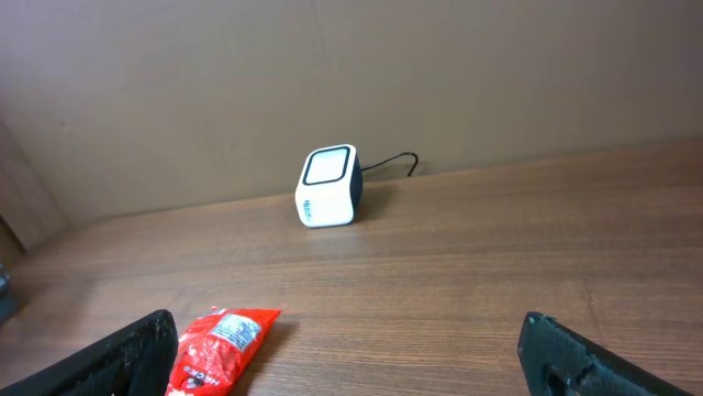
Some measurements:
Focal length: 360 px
how do i move the hand so it points straight at the red packet, left/right and up/down
(in centimetres)
Answer:
Lining up the fingers on the red packet means moving them 11.8cm left and 18.4cm down.
How far does the TCP still need to travel forward to reach the level of the red packet in centimetres?
Answer:
Along where the gripper points, the separation between its tips and the red packet is 16.9cm.
